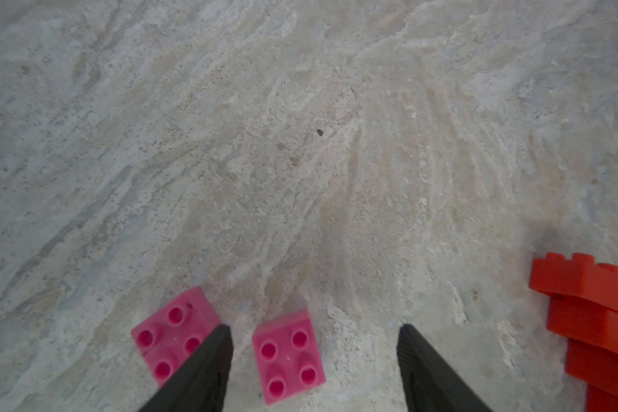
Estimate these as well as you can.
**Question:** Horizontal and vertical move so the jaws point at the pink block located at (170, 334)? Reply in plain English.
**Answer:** Shift it 73 millimetres left and 28 millimetres down.

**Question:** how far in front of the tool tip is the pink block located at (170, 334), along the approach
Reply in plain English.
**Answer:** 20 millimetres or so.

